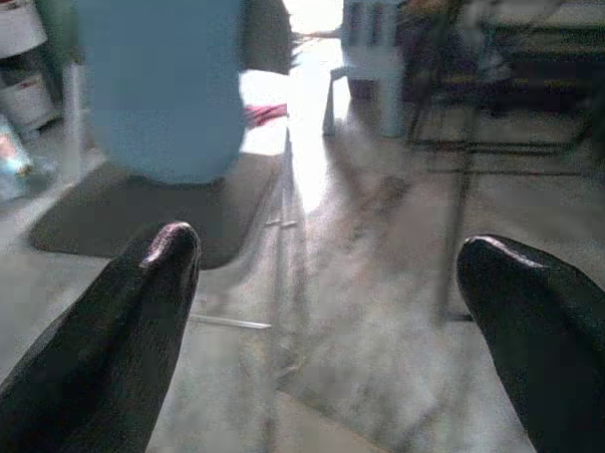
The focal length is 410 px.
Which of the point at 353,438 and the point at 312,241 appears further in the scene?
the point at 312,241

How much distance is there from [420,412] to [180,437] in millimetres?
450

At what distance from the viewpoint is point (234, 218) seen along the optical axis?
24.53 inches

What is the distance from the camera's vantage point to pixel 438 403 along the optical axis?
2.596 ft

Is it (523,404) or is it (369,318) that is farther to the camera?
(369,318)

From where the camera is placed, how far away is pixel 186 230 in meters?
0.096

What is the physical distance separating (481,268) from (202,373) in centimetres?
84.6

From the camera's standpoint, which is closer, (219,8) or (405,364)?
(219,8)

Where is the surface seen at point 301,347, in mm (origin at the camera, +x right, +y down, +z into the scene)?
(-2, 259, 887)

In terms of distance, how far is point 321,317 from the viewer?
3.092ft

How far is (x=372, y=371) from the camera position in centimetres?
84.4

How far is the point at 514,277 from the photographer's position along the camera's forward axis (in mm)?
81

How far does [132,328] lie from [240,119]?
0.625 metres

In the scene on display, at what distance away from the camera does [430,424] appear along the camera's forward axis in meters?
0.763

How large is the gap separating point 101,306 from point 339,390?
81.8 cm

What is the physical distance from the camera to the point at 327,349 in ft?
2.897

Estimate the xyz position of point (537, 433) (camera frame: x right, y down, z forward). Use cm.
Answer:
(4.3, 3.8, 7.5)

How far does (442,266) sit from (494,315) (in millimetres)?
1018

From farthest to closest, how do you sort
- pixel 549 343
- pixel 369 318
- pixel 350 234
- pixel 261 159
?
pixel 350 234 → pixel 369 318 → pixel 261 159 → pixel 549 343

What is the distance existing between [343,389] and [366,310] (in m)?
0.200

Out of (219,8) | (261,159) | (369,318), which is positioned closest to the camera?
(219,8)

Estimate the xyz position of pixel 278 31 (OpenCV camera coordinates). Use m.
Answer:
(-0.037, -0.302, 0.634)

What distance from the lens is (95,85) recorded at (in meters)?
0.648
